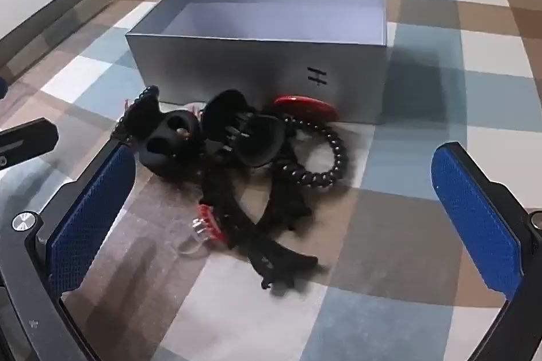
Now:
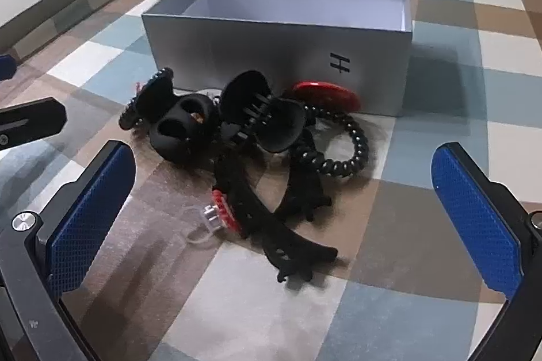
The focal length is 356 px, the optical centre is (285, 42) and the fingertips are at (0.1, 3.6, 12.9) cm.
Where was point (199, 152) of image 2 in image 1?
[188, 164]
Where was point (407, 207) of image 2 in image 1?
[386, 214]
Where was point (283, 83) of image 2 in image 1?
[264, 97]
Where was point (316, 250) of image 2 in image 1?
[298, 258]
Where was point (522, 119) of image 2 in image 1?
[502, 122]
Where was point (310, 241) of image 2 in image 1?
[292, 250]
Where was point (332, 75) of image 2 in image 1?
[311, 88]
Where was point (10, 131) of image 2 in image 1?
[8, 152]
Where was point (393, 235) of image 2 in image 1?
[371, 243]
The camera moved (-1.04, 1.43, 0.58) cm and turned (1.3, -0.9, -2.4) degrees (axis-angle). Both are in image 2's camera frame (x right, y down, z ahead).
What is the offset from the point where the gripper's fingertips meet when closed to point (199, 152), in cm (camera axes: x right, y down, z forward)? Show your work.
Same point in image 1: (188, 164)
Lens distortion: too large to triangulate
Estimated depth ~ 19.9 cm
Right of the camera ~ -5.1 cm
Down from the camera ~ 6.5 cm
Offset = (right, down, depth) - fingertips = (-5.1, 6.5, 19.9) - (0.1, 3.6, 12.9) = (-5.2, 2.9, 7.0) cm
Between the fingers? no
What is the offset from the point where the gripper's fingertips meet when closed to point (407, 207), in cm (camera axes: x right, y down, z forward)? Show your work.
Same point in image 1: (386, 214)
Lens distortion: too large to triangulate
Estimated depth ~ 16.5 cm
Right of the camera ~ 6.4 cm
Down from the camera ~ 8.7 cm
Offset = (right, down, depth) - fingertips = (6.4, 8.7, 16.5) - (0.1, 3.6, 12.9) = (6.3, 5.1, 3.6) cm
Between the fingers? no
